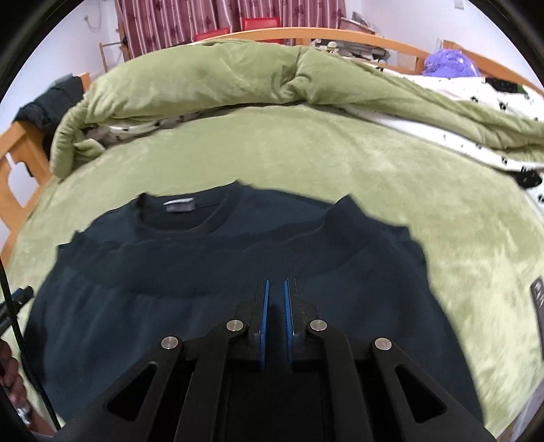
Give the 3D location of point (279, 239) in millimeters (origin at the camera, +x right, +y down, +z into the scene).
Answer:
(3, 7, 212)

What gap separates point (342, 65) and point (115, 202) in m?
0.593

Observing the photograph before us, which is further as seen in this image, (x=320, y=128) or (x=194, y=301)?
(x=320, y=128)

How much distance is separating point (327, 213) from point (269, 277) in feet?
0.279

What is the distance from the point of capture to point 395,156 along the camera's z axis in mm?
310

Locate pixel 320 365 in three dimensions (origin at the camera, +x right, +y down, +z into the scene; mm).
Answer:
(16, 49, 65)

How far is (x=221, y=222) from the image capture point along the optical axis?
0.233 meters

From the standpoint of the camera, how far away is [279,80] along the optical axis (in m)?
0.441

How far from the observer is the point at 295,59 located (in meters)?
0.421

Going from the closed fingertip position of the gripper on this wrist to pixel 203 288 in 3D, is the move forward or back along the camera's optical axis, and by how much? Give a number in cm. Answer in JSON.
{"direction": "forward", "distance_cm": 4.6}

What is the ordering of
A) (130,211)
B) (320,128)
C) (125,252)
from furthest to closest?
(320,128), (130,211), (125,252)

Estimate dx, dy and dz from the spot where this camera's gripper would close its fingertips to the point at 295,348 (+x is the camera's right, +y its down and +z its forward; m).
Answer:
(0.006, 0.008, -0.058)

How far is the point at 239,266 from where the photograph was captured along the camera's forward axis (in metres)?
0.193

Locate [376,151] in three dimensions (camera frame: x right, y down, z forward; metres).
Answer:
(0.176, -0.143, 0.322)

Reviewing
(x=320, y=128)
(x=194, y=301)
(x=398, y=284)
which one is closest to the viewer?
(x=398, y=284)

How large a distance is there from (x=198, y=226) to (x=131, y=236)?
0.345ft

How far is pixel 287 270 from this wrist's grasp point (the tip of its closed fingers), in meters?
0.058

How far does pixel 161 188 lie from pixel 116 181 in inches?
6.82

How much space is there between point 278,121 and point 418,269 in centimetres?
39.9

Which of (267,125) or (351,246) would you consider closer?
(351,246)

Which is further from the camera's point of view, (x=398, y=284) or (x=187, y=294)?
(x=187, y=294)

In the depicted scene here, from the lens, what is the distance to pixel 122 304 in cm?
15.5

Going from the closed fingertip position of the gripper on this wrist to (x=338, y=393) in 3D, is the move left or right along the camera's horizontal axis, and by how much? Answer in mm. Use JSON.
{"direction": "right", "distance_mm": 17}

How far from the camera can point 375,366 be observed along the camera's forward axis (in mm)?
56

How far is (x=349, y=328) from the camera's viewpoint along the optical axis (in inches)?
5.40

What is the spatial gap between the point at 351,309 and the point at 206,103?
537mm

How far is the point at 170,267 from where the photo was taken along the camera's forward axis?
182 mm
